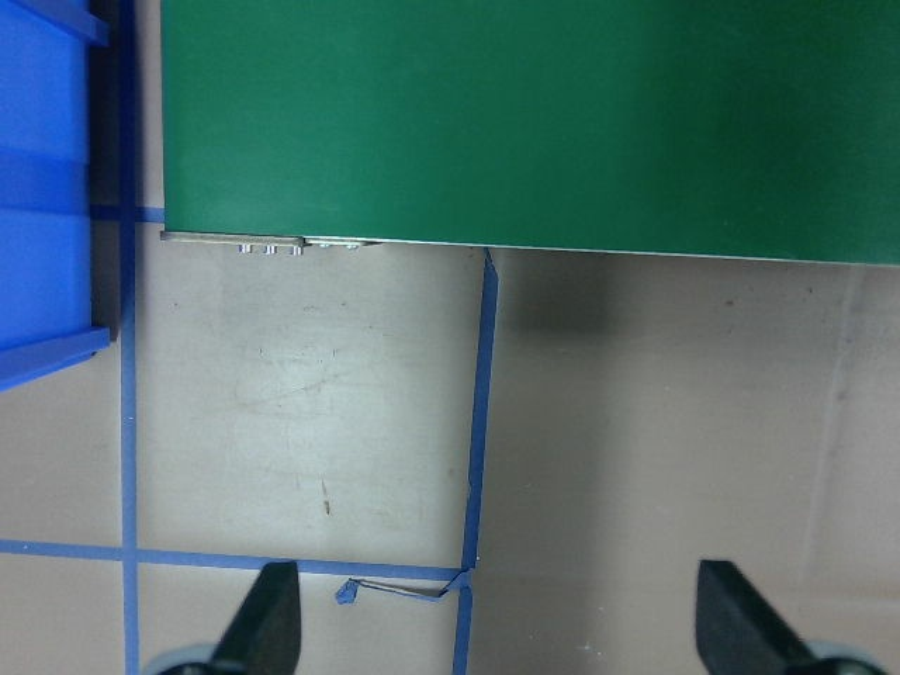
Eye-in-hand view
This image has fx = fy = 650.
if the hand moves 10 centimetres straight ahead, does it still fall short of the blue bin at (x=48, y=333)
yes
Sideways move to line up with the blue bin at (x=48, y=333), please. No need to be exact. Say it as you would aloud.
twenty-five centimetres to the left
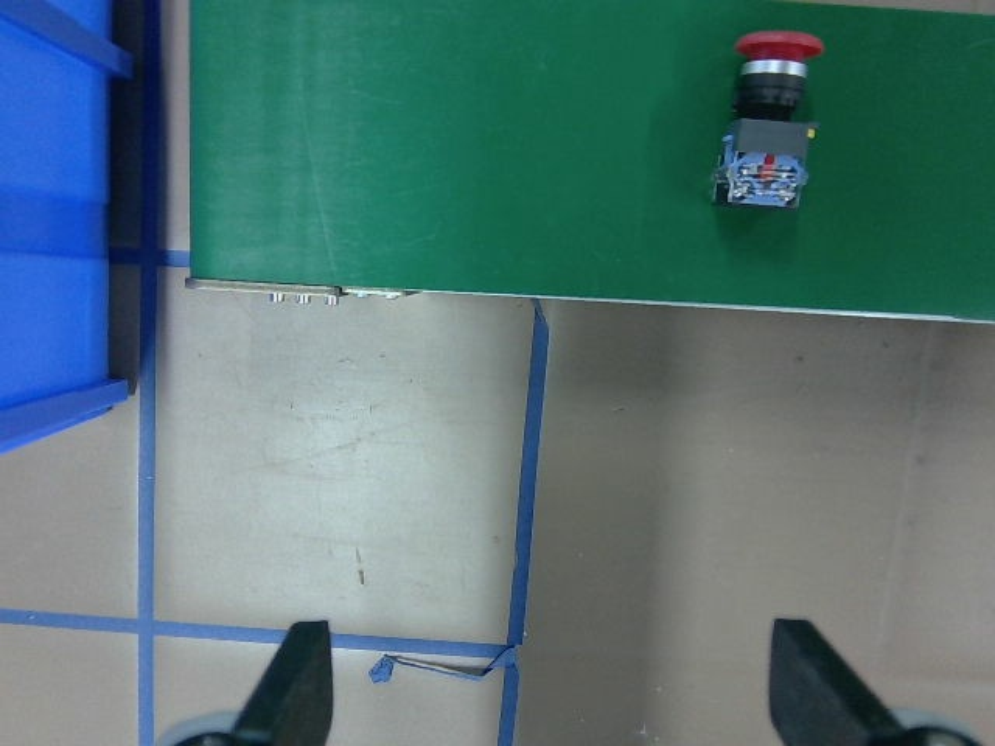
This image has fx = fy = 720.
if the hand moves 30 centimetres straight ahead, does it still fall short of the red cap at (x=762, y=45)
no
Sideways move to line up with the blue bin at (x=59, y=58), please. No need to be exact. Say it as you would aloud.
twenty-four centimetres to the left
